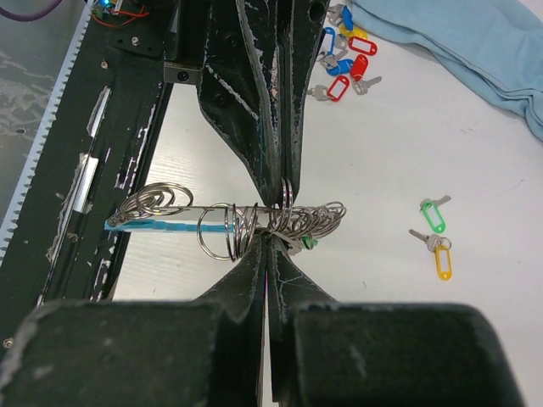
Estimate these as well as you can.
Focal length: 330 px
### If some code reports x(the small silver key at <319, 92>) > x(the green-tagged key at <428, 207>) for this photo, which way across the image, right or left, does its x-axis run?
left

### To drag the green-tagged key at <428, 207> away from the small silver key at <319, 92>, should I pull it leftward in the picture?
no

